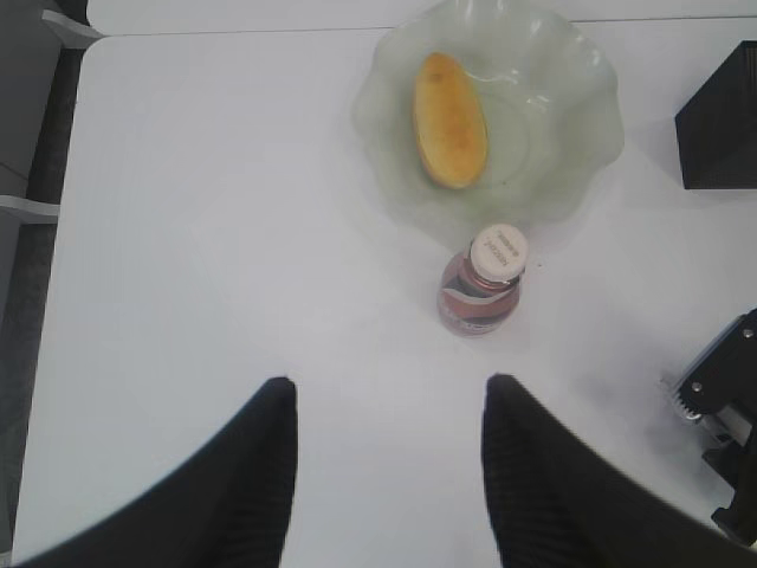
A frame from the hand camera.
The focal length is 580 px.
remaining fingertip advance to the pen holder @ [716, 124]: 36.7 cm
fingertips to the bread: 5.0 cm right / 1.5 cm up / 37.6 cm forward
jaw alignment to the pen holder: 25.8 cm right / 1.0 cm up
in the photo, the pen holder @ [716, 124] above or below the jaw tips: above
